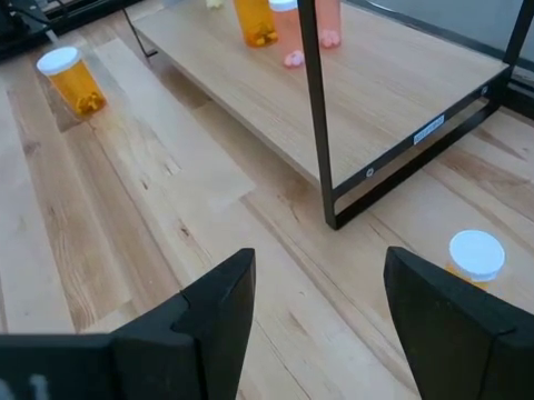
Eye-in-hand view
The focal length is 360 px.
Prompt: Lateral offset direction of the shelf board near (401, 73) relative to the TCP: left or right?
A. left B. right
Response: B

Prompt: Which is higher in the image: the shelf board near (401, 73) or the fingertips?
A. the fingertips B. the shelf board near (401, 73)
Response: B

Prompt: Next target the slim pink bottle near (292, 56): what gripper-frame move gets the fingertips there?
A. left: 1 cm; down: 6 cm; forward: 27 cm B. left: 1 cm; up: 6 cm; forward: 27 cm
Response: B

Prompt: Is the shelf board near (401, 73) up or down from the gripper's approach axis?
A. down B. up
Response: B

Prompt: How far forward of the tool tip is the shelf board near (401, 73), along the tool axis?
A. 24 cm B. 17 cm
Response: A

